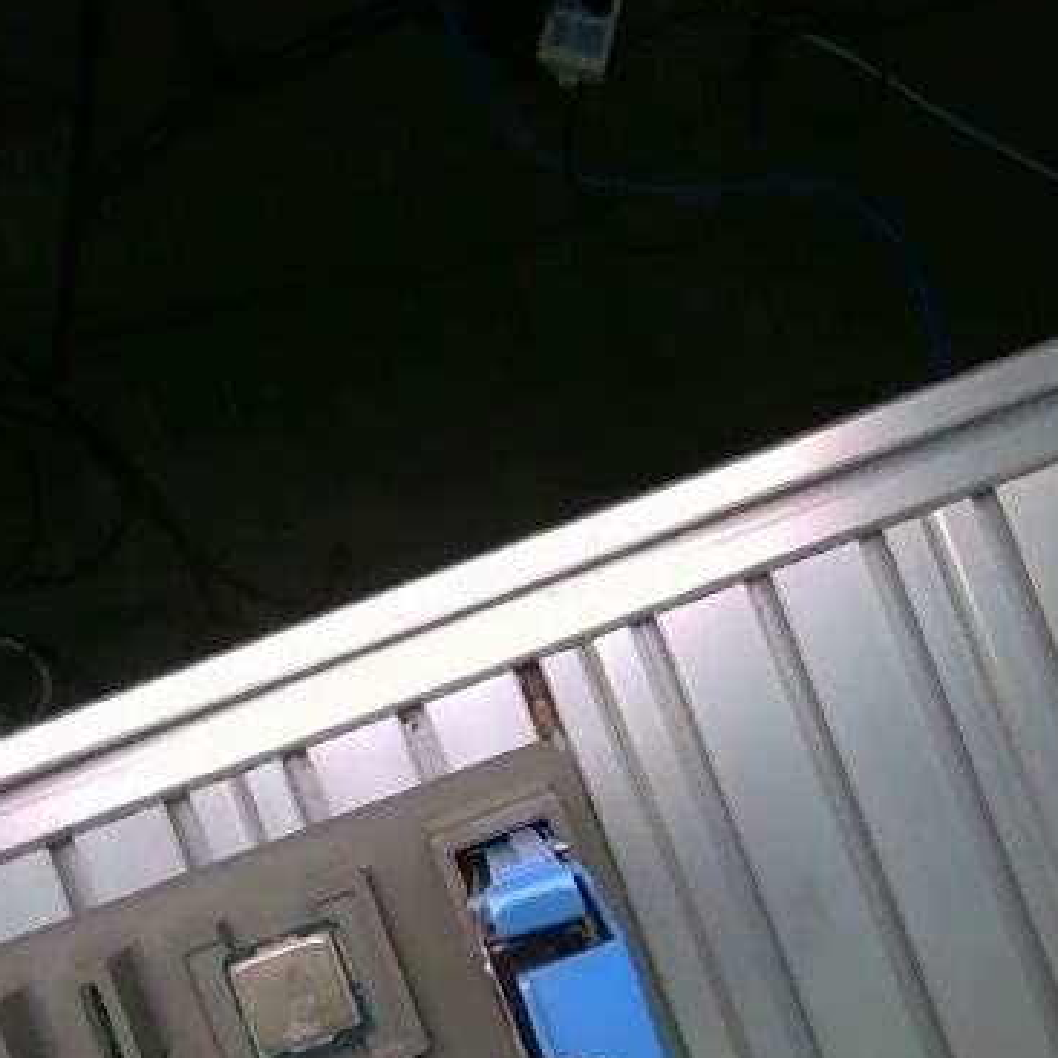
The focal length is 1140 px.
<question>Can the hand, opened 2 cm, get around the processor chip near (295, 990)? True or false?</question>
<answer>false</answer>
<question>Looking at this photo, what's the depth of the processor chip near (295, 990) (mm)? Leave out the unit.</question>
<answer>338</answer>
